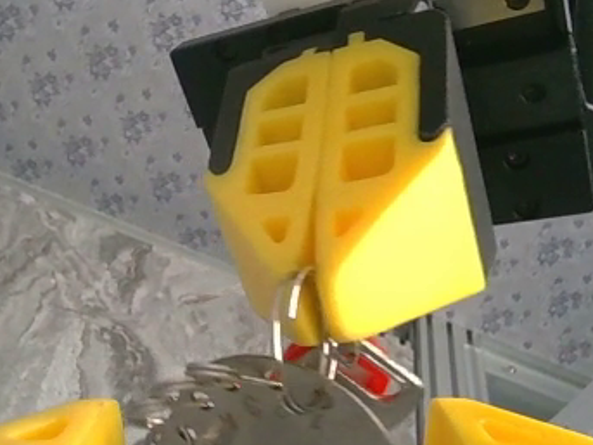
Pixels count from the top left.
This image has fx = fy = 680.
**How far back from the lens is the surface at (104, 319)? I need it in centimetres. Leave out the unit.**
69.7

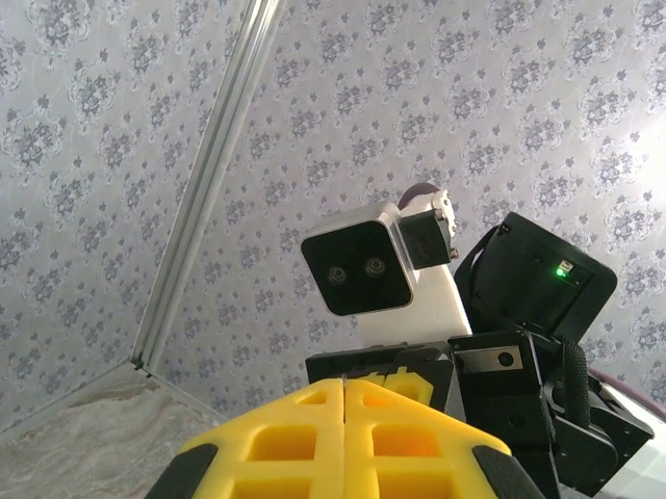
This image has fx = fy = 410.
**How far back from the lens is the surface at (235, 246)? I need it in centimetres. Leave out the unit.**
76.5

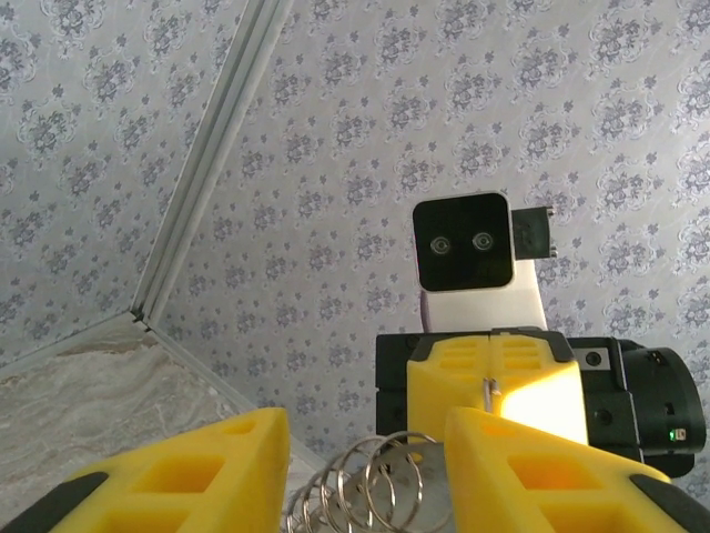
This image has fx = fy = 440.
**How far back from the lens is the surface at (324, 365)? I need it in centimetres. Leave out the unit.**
76.3

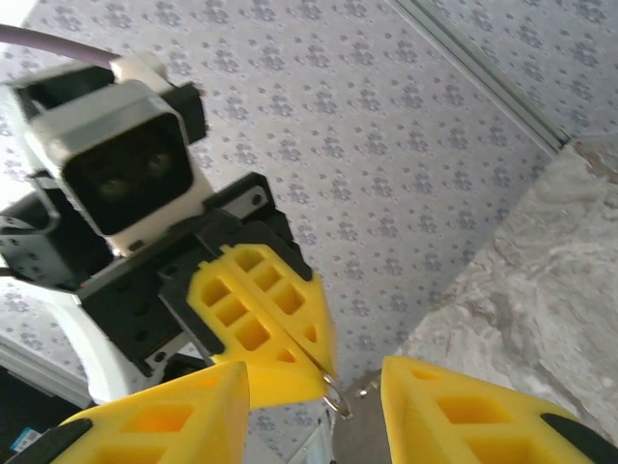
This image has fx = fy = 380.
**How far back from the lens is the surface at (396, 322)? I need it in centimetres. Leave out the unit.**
84.7

